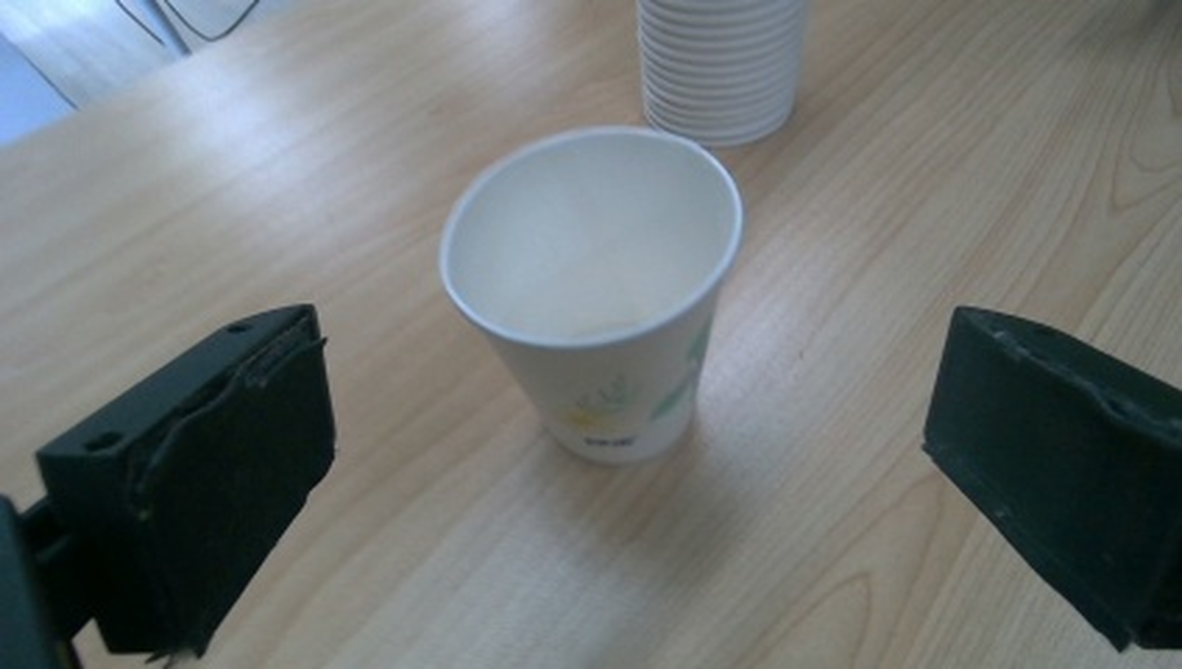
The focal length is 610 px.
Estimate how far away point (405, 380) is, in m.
0.222
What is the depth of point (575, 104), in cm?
31.2
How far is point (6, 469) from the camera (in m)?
0.217
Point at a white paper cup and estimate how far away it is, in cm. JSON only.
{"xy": [592, 235], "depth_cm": 18.4}
